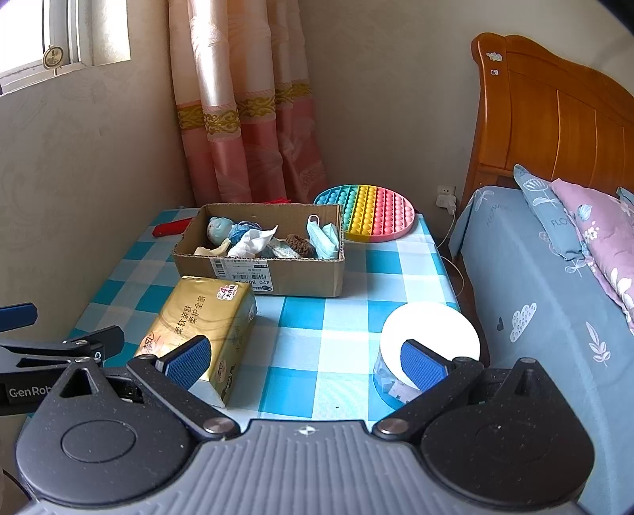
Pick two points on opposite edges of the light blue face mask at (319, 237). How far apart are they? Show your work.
Real size: about 3.8 cm
Edges: (310, 240), (336, 233)
Size in pixels = sqrt((336 - 310)^2 + (240 - 233)^2) = 27 px
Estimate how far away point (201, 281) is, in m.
0.333
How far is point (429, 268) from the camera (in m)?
0.431
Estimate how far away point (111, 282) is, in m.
0.428
